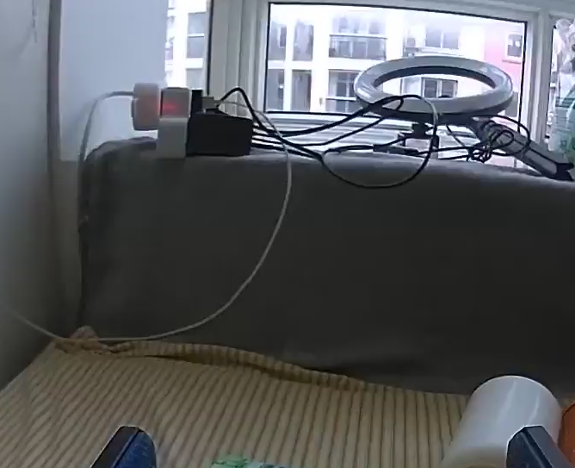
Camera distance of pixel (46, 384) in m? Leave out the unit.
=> 0.436
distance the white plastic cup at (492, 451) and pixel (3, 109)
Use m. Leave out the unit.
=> 0.513
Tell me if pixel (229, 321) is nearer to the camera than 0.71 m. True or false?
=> True.
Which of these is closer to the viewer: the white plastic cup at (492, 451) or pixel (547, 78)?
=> white plastic cup at (492, 451)
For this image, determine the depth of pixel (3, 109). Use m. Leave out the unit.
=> 0.465
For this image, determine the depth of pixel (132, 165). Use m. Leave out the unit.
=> 0.533
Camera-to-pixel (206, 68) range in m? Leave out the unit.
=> 1.197
